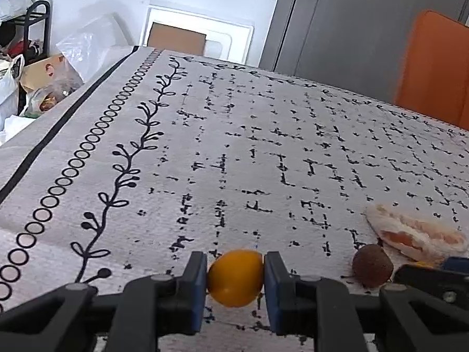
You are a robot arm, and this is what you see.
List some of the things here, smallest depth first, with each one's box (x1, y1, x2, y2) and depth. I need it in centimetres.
- dark brown round fruit: [352, 244, 394, 288], 20.2 cm
- white plastic bag: [57, 14, 128, 83], 139.9 cm
- brown cardboard box: [20, 54, 74, 93], 140.3 cm
- brown cardboard box: [147, 22, 206, 55], 155.9 cm

